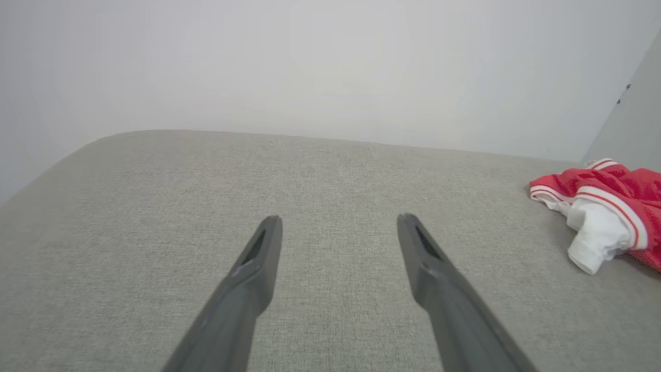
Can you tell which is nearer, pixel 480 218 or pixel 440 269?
pixel 440 269

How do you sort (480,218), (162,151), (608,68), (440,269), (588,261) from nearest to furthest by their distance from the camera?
(440,269) → (588,261) → (480,218) → (162,151) → (608,68)

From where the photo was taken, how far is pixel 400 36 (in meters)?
0.503

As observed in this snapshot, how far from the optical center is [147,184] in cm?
32.4

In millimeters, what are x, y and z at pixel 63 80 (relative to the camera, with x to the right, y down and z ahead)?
(-473, -187, 508)

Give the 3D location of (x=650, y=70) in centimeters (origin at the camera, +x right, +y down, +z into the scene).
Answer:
(73.9, -26.6, 60.8)

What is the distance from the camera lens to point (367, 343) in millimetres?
194

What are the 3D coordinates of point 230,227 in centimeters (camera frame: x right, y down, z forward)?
(-9.1, 3.8, 27.0)

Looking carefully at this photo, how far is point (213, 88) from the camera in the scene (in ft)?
1.746

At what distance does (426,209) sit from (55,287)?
0.325 m

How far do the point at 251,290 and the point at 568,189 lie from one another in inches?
15.54

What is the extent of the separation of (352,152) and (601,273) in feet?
0.985

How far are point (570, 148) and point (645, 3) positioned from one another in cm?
31.0

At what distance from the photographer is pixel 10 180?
596 millimetres

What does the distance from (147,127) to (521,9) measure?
28.44 inches

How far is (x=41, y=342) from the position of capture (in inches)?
7.23

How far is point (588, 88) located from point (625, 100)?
0.577 ft

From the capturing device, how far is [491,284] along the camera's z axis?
0.777ft

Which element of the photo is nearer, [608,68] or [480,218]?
[480,218]

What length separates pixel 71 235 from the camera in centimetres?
26.0

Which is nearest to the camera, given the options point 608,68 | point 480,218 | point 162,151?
point 480,218

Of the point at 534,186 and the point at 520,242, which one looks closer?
the point at 520,242

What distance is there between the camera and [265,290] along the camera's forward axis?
0.086 m
